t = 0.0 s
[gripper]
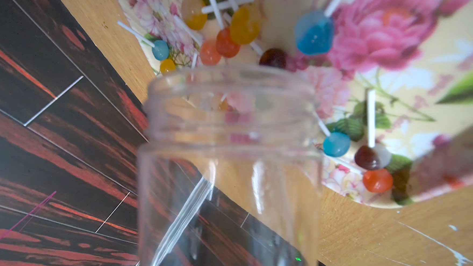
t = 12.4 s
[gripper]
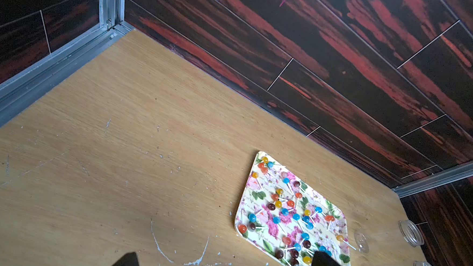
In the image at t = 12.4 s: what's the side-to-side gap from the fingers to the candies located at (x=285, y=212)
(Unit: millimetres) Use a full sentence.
For the fingers to line up with the candies located at (x=285, y=212), the hand should shift 138 millimetres right.

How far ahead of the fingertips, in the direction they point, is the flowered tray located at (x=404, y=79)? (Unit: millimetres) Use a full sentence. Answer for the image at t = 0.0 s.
Measured along the approach axis, the fingertips are short of the flowered tray located at (x=404, y=79) by 11 millimetres.

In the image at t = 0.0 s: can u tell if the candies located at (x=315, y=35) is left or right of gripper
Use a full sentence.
Relative to my fingers, the candies located at (x=315, y=35) are on my right.

